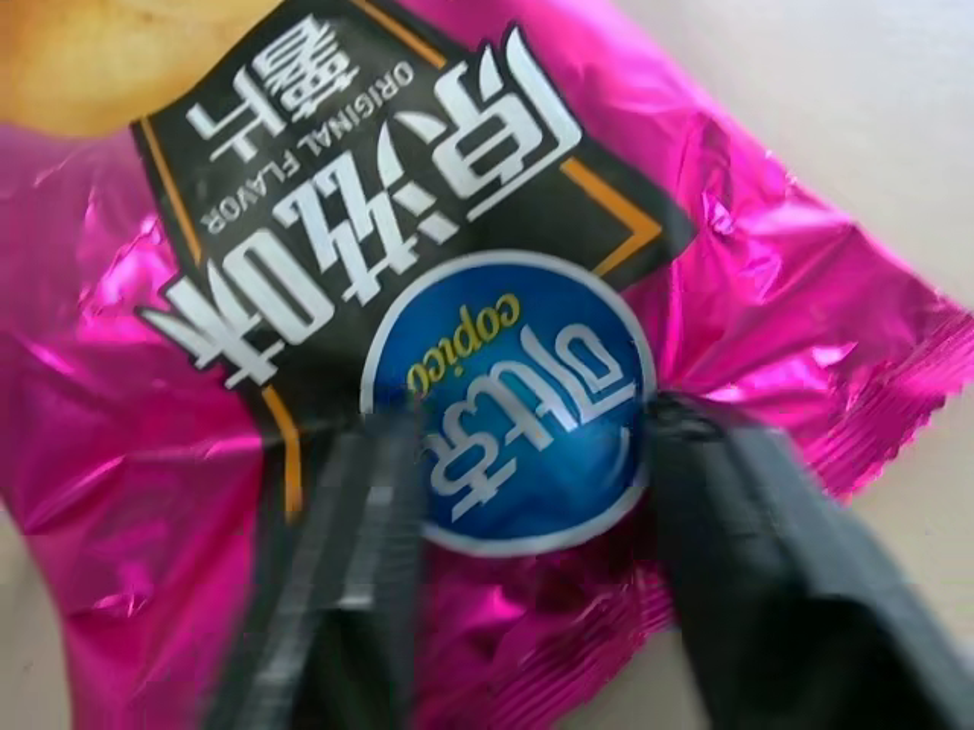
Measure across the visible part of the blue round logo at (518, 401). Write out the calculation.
True span ~ 4.7 cm
Endpoints: (448, 263), (588, 538)
Span in pixels = sqrt((588 - 448)**2 + (538 - 263)**2) = 309 px
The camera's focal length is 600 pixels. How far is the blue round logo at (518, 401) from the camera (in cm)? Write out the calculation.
Distance = focal length * true span / span in pixels = 600 * 4.7 / 309 = 9.1 cm
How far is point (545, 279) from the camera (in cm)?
9.5
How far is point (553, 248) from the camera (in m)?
0.098
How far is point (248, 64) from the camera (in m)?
0.107
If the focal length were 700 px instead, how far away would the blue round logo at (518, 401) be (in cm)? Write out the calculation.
Distance = focal length * true span / span in pixels = 700 * 4.7 / 309 = 10.6 cm
